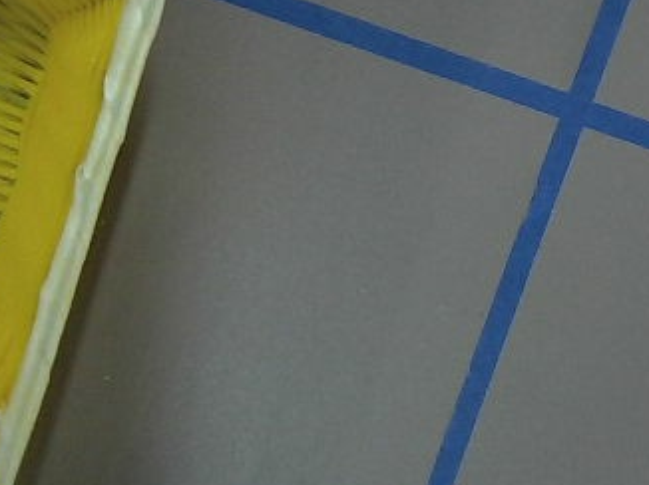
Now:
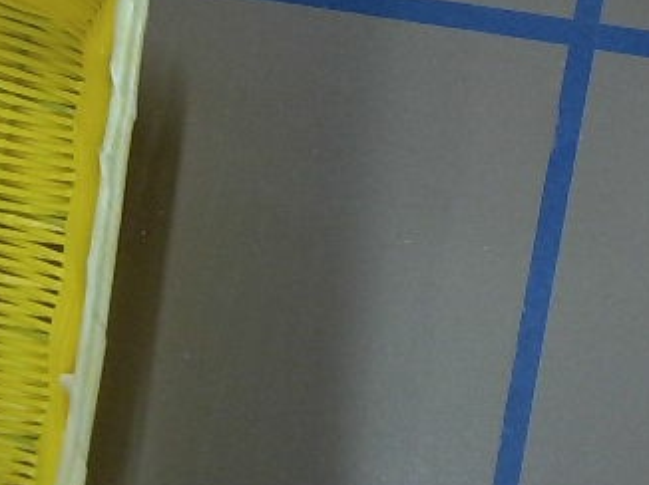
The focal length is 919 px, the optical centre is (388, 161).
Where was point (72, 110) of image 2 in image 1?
[24, 100]
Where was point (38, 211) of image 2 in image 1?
out of view
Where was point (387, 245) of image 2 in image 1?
[342, 291]
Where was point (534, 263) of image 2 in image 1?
[486, 329]
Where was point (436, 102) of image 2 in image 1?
[418, 152]
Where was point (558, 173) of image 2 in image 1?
[525, 243]
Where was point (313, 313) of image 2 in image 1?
[252, 350]
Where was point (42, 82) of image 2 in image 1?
out of view
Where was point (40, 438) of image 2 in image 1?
out of view
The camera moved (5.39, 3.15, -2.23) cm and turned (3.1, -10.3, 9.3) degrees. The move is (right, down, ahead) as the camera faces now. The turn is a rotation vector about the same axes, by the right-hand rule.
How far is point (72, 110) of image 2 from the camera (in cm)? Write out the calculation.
Match in image 1: (24, 100)
Lens distortion: small
Corrected for the turn = (24, 100) rotated by (-3.1, 10.3, -9.3) degrees = (203, 195)
Disparity in x = 203 - 72 = 131 px
Pixels from centre = 203 - 388 = -185 px
Depth = (focal length · move right - pixels from centre · move ahead) / disparity = (919 · 5.39 - (-185) · (-2.23)) / 131 = (4953.41 - 412.55) / 131 = 4540.86 / 131 = 34.7 cm
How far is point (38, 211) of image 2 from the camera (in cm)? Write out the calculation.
Match in image 1: out of view, so can't triangulate
Estimated depth ≈ 35.7 cm
